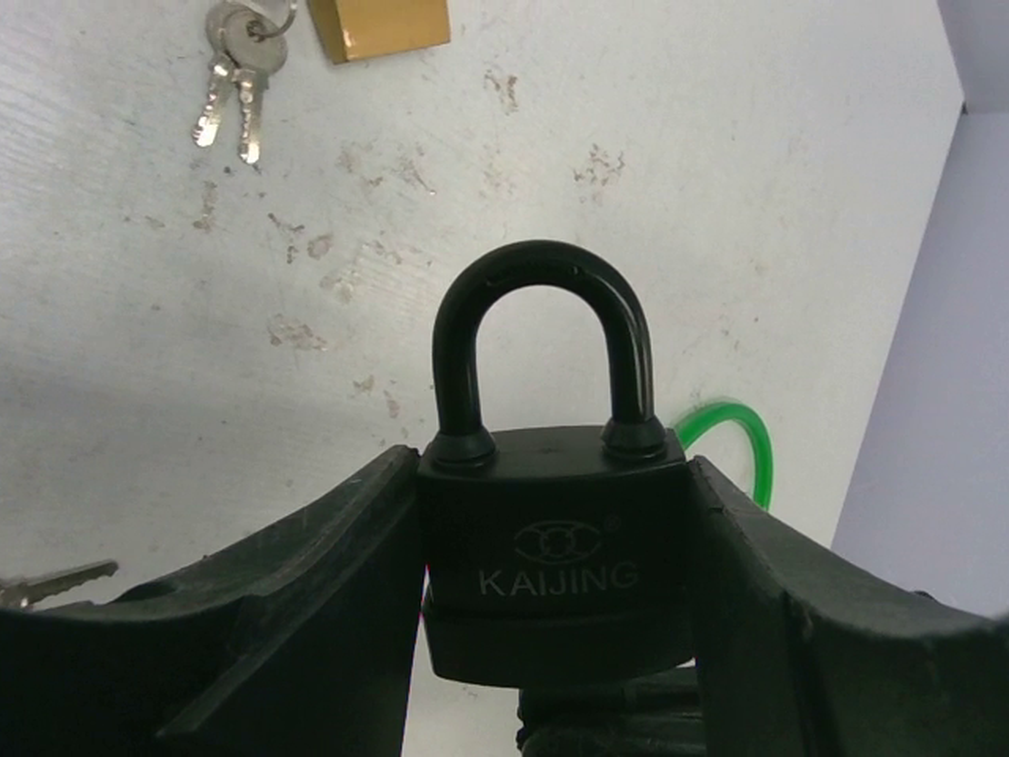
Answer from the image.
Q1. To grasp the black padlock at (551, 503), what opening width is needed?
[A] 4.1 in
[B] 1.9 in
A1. [B] 1.9 in

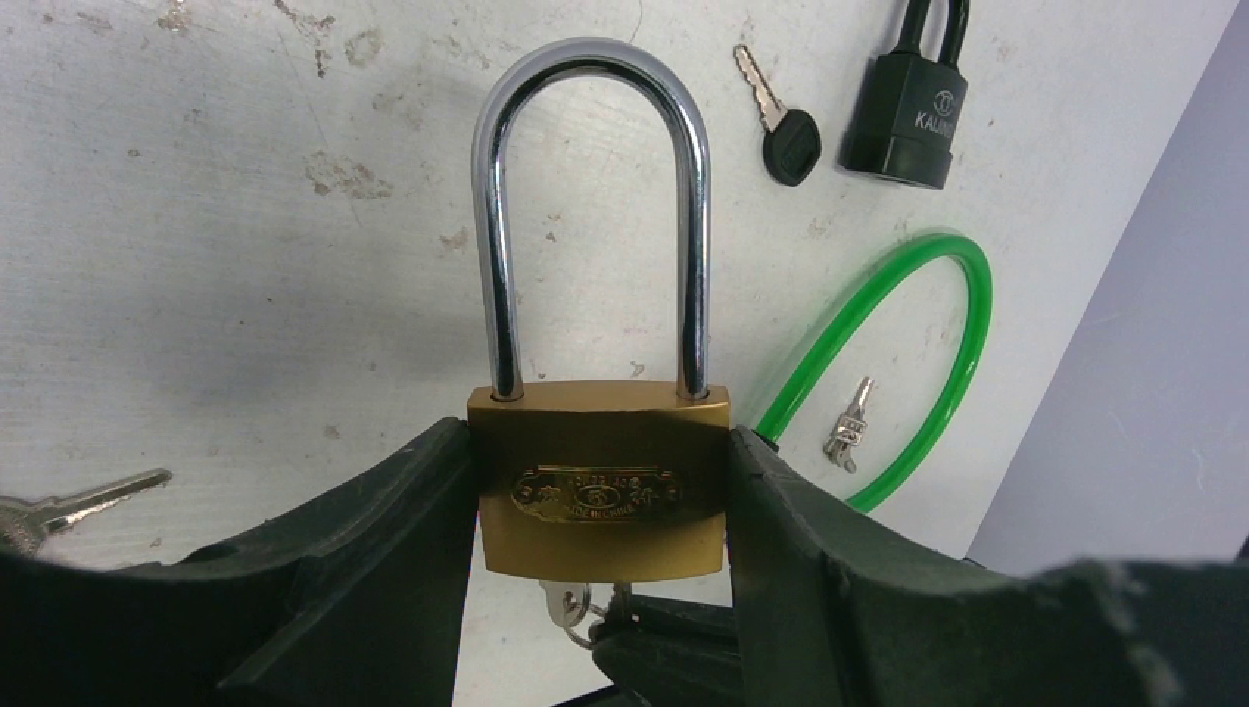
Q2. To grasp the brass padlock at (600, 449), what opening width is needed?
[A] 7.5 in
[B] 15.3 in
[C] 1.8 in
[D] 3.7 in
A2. [C] 1.8 in

